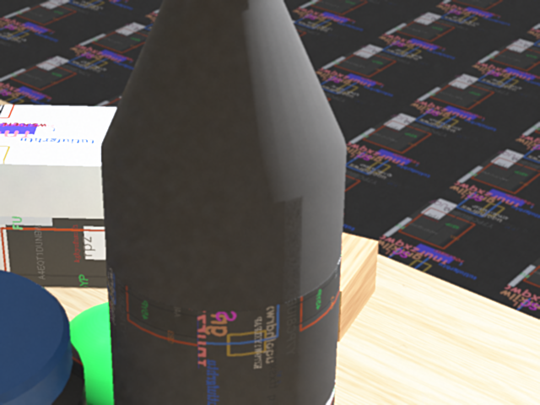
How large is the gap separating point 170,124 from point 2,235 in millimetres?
303

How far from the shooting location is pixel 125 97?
0.410 meters

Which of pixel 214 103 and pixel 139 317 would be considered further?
pixel 139 317

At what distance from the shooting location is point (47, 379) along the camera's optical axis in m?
0.406

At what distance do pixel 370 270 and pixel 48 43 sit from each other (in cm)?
186.5

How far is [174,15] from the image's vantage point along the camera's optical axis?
1.285ft

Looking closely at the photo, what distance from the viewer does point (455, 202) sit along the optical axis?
198.7cm

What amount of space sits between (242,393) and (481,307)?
27.8cm

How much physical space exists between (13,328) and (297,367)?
3.50 inches

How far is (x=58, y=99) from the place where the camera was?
2261 millimetres

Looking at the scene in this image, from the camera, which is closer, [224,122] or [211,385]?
[224,122]

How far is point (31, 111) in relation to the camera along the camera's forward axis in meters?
0.701

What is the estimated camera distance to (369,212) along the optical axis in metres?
1.961

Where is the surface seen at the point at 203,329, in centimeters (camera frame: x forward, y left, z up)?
(41.4, 2.0, -3.8)

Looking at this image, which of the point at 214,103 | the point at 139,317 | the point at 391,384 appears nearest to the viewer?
the point at 214,103

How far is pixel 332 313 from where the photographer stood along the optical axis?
17.29 inches

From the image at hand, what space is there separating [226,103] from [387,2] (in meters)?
2.299

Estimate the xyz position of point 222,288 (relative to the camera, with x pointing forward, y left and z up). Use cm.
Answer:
(40.6, 1.4, -2.5)

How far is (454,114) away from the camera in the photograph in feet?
7.334

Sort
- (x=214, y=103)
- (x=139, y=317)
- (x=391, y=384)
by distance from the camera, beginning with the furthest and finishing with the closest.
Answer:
1. (x=391, y=384)
2. (x=139, y=317)
3. (x=214, y=103)

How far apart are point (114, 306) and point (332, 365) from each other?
0.075 meters

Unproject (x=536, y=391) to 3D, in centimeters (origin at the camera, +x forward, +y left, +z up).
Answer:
(62.3, -12.1, -8.6)
